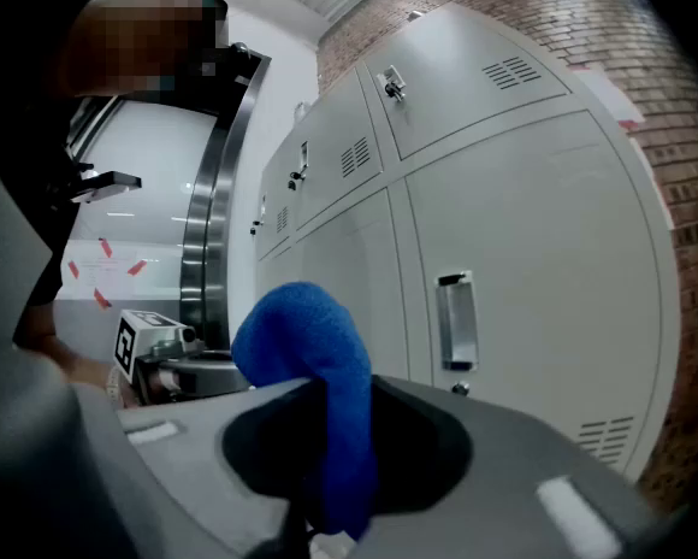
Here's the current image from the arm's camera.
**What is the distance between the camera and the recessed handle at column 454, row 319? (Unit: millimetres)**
It's 182 millimetres away.

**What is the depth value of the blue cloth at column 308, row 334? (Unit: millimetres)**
About 95 millimetres.

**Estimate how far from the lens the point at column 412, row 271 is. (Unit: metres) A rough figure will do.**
About 0.22 metres.

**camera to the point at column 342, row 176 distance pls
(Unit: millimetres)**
Maybe 327 millimetres.

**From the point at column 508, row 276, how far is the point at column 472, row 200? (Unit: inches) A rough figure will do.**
Somewhere around 4 inches.

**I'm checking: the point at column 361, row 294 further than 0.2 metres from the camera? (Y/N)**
Y.

